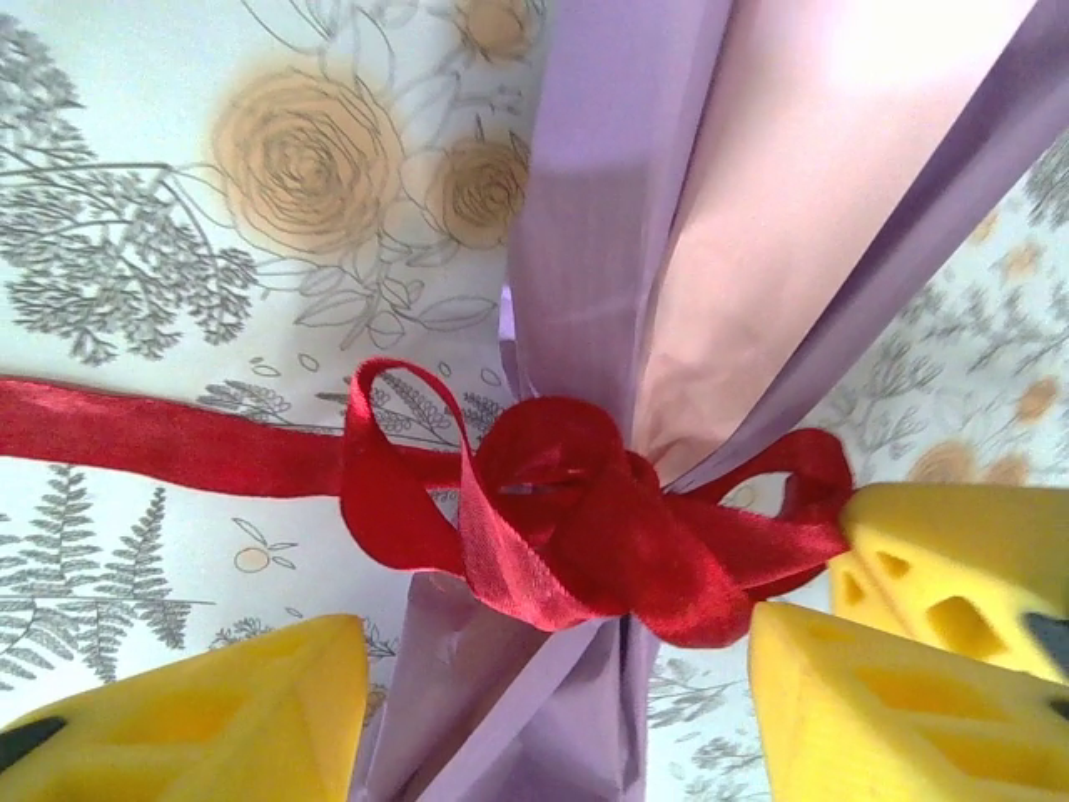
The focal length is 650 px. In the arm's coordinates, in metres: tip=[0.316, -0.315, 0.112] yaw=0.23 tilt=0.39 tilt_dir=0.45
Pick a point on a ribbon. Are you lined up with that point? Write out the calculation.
Ribbon: at (570, 527)
Going straight down, the gripper lands at: (501, 555)
Offset right in the picture ≈ 0.015 m
Offset up in the picture ≈ 0.001 m
Picture right, in the arm's axes = (cos(yaw), sin(yaw)) = (cos(0.23), sin(0.23)) = (0.974, 0.228)
Picture up, in the arm's axes = (-sin(yaw), cos(yaw)) = (-0.228, 0.974)
Move = offset right × picture right + offset up × picture up = 0.015 × (0.974, 0.228) + 0.001 × (-0.228, 0.974) = (0.014, 0.004) m
New position = tip + move = (0.316, -0.315) + (0.014, 0.004) = (0.330, -0.311) m
Distance to move = √(0.014² + 0.004²) = 0.015 m
Lined up (within 0.02 m)? 0.015 < 0.02, so yes
